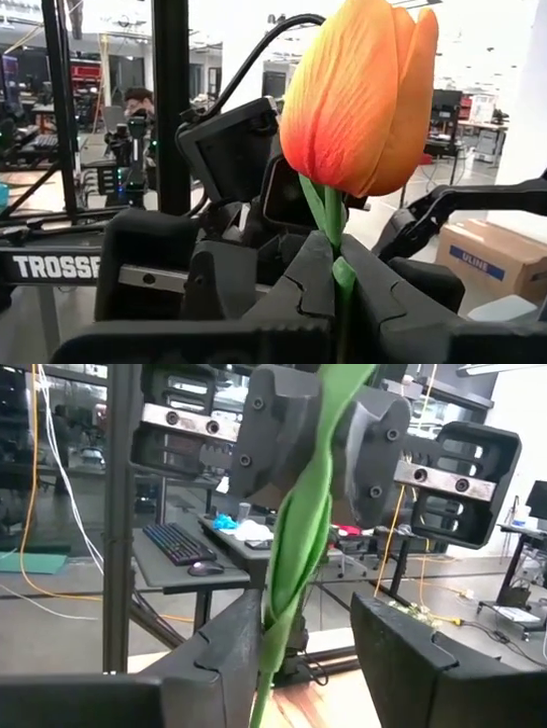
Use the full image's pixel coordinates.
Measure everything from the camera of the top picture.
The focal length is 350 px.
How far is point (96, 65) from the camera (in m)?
4.050
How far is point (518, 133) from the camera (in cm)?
281.6
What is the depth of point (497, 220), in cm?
329.9
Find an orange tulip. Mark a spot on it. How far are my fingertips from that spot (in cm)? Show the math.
Where the fingertips would meet: pixel (336, 252), depth ≈ 11.0 cm
Orange tulip: pixel (362, 97), depth ≈ 8.2 cm
Forward = object depth - fingertip depth = 8.2 - 11.0 = -2.8 cm
Right of the fingertips ≈ 0.3 cm
Down from the fingertips ≈ -4.1 cm
Straight-line distance = √(forward² + right² + down²) = √((-2.8)² + 0.3² + (-4.1)²) = 5.0 cm
